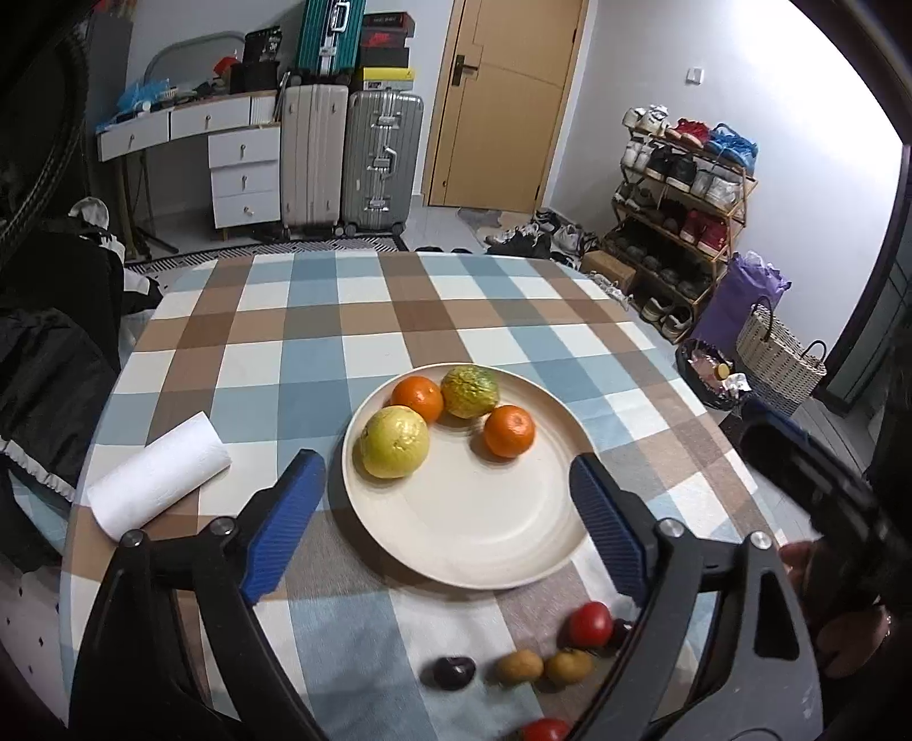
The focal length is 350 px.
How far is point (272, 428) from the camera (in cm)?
31.1
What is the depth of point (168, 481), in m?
0.206
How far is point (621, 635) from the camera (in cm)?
18.4
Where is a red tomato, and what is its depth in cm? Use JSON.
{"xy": [590, 623], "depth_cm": 19.0}
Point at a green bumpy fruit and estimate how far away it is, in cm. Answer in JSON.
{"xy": [471, 392], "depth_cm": 32.5}
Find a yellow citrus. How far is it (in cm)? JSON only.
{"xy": [395, 442], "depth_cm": 26.3}
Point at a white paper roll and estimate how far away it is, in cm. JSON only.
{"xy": [157, 476], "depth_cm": 20.0}
